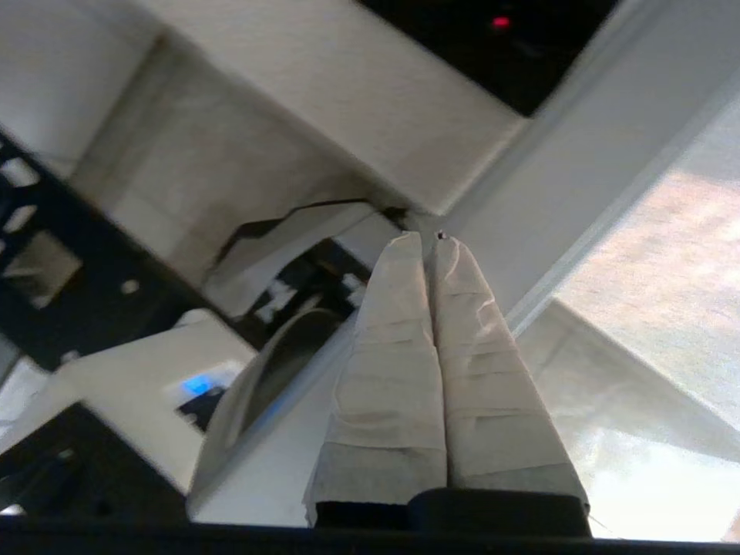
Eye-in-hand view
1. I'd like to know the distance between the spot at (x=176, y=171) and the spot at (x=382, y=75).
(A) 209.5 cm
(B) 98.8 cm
(B)
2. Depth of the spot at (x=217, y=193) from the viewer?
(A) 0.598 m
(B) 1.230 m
(B)
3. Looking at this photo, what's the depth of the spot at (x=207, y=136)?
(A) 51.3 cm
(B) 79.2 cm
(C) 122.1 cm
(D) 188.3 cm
(C)
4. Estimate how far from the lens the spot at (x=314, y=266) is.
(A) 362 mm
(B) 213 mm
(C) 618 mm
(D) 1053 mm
(D)
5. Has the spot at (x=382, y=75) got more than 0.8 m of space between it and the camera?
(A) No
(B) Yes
(A)
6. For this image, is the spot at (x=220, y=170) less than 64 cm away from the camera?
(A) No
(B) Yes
(A)
